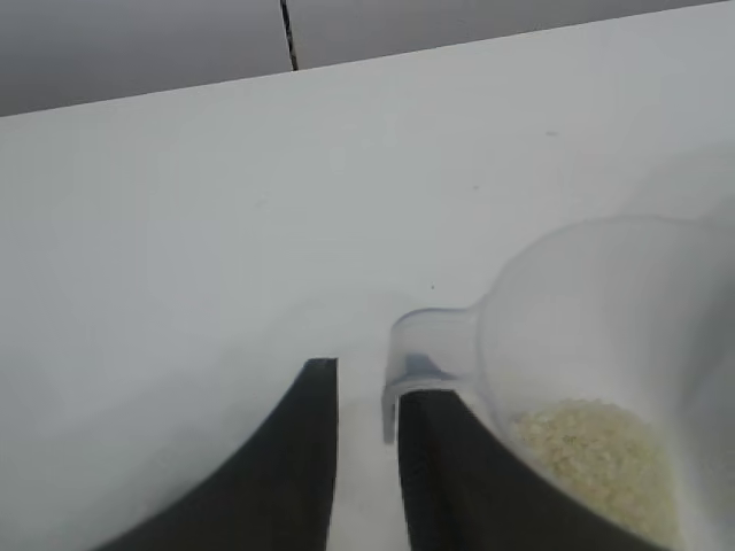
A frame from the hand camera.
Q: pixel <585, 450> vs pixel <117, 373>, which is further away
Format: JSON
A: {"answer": "pixel <117, 373>"}
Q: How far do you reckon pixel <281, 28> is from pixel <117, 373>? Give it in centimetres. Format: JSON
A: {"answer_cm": 26.9}
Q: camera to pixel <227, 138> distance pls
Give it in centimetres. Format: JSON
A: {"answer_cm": 32.0}
